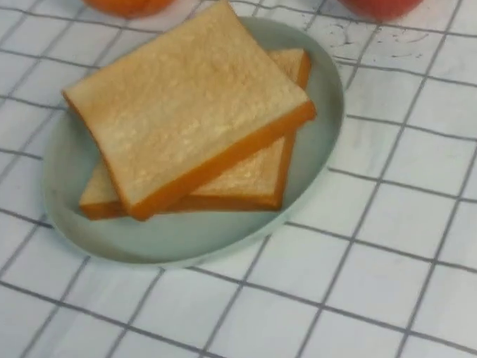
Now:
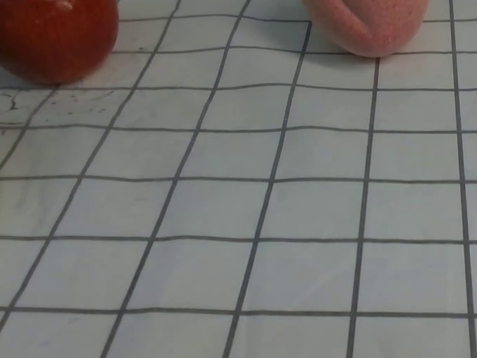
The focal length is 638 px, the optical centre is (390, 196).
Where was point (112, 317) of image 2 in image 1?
[427, 265]
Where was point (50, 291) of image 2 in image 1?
[381, 230]
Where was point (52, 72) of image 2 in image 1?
[381, 15]
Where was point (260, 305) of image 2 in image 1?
out of view
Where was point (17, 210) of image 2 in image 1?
[355, 148]
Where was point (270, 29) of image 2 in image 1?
out of view
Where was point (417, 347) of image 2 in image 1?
out of view
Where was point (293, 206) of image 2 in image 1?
out of view
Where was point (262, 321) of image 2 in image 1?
out of view
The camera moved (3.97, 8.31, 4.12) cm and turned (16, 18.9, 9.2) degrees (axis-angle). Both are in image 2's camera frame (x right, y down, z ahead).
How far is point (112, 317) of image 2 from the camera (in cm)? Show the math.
In image 1: (427, 265)
Lens distortion: small
Corrected for the turn = (427, 265) rotated by (-16, -18.9, -9.2) degrees = (234, 473)
Shift in y = 473 - 317 = 156 px
Pixels from centre = 473 - 196 = 277 px
Depth = (focal length · move down - pixels from centre · move ahead) / shift = (638 · 8.31 - 277 · 4.12) / 156 = (5301.78 - 1141.24) / 156 = 4160.54 / 156 = 26.7 cm
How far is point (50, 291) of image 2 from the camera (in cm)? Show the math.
In image 1: (381, 230)
Lens distortion: small
Corrected for the turn = (381, 230) rotated by (-16, -18.9, -9.2) degrees = (176, 445)
Shift in y = 445 - 291 = 154 px
Pixels from centre = 445 - 196 = 249 px
Depth = (focal length · move down - pixels from centre · move ahead) / shift = (638 · 8.31 - 249 · 4.12) / 154 = (5301.78 - 1025.88) / 154 = 4275.9 / 154 = 27.8 cm
